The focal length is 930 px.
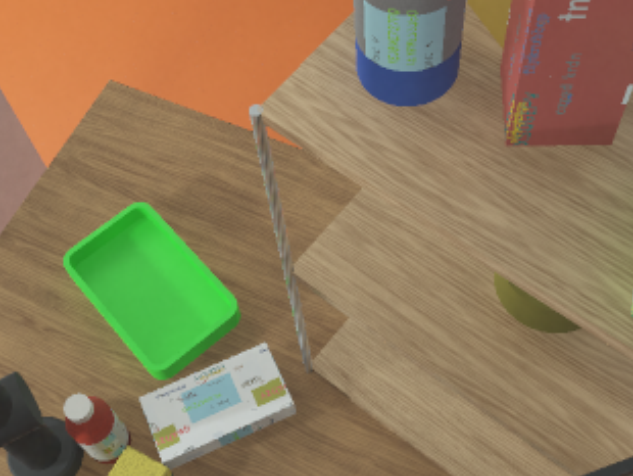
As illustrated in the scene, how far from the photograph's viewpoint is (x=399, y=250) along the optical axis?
913mm

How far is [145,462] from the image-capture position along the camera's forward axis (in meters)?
1.07

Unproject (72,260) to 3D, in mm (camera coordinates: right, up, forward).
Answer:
(-325, -30, 1223)

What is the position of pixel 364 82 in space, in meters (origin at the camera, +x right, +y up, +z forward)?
(0.035, 0.114, 0.680)

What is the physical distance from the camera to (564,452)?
80.7cm

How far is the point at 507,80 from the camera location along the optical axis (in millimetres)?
644

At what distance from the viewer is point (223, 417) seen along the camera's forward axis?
1.09 m

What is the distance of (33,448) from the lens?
1.02 meters

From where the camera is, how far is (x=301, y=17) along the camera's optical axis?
2.26 m

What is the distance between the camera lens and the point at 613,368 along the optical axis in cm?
84.1
